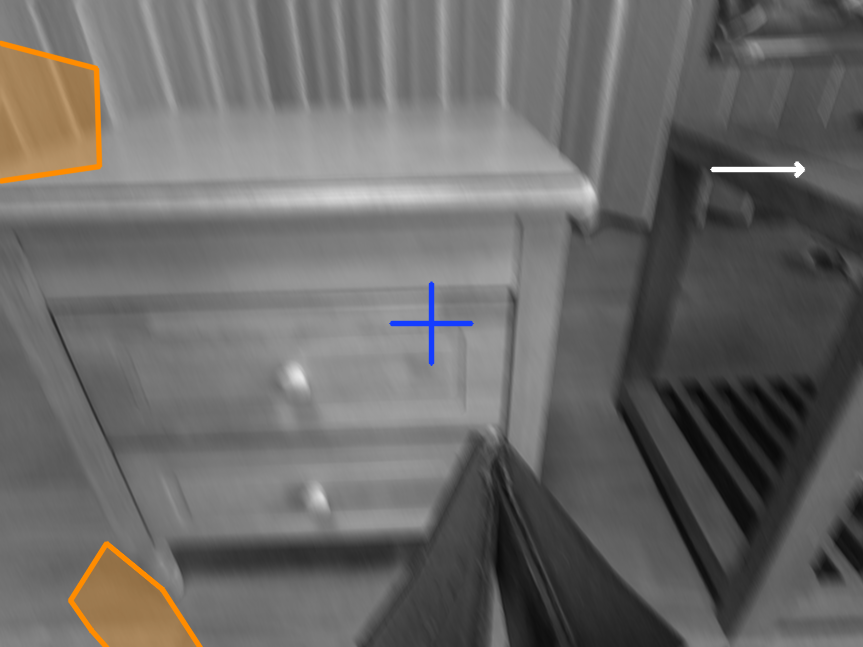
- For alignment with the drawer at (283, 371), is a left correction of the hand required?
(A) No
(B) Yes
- B
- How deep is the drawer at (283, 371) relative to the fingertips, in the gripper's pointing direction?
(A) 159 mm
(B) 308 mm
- B
